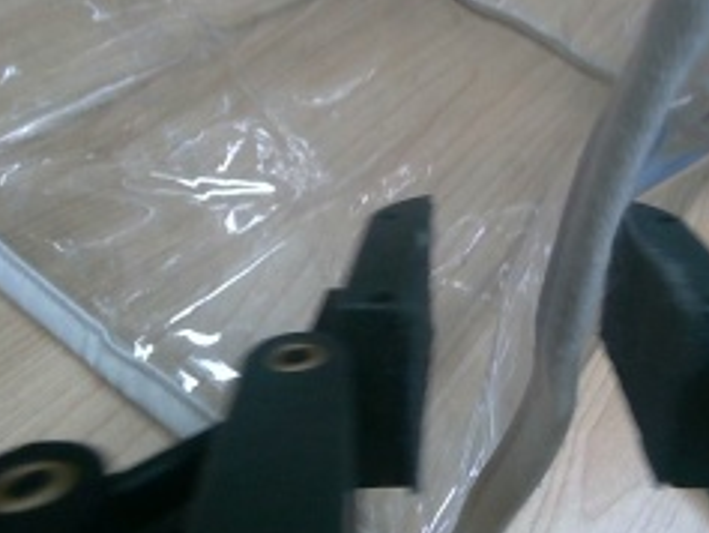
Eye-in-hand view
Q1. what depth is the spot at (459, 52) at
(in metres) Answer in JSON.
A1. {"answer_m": 0.292}

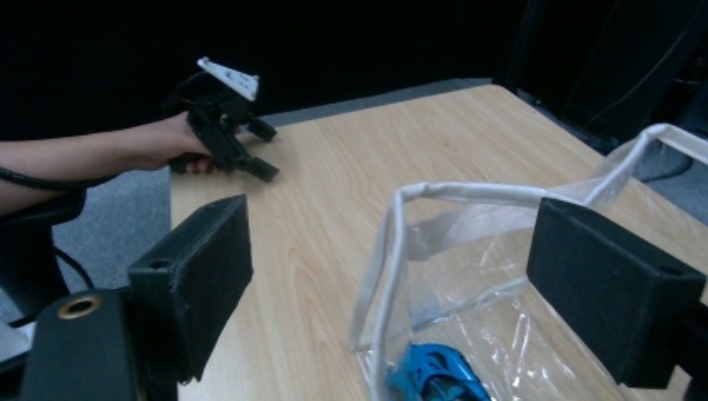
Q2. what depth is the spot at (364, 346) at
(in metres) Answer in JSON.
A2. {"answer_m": 0.329}

